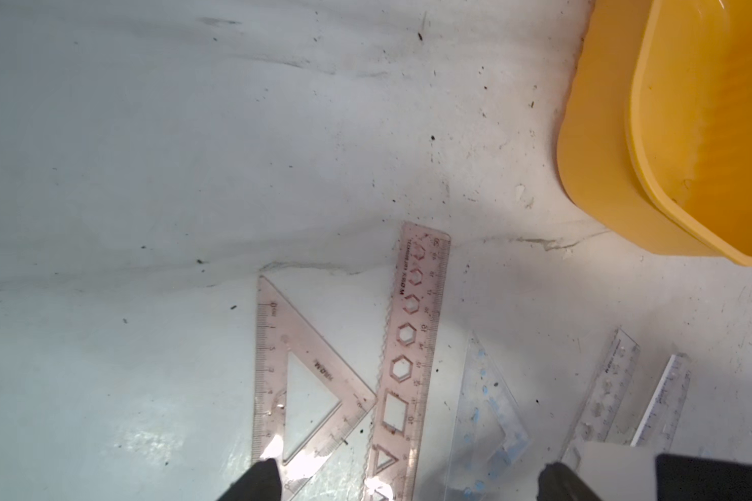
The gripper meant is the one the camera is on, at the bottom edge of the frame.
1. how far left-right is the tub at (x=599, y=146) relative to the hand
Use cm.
10.4 to the right
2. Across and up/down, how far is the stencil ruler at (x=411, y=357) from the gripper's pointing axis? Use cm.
0.2 to the left, 3.2 down
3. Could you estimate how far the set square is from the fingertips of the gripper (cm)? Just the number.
10.0
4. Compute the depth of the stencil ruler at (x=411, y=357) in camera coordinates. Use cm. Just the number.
19.4
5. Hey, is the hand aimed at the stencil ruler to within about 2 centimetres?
No
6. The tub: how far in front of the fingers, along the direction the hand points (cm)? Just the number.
14.2
